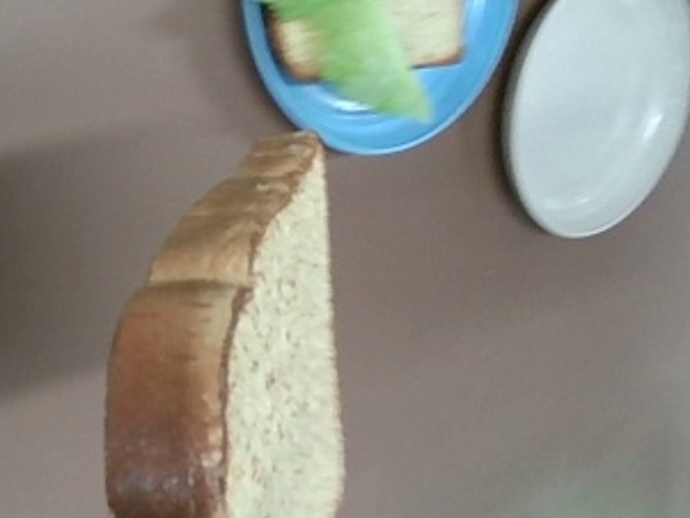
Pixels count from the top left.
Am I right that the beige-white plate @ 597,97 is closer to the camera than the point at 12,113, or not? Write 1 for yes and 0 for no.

0

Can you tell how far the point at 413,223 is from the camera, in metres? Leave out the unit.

0.612

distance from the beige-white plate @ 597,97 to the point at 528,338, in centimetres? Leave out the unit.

19.4

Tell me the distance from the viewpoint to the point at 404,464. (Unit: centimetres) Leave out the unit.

68.0

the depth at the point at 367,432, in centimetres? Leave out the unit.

64.2

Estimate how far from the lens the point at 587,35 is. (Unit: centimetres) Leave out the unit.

66.2

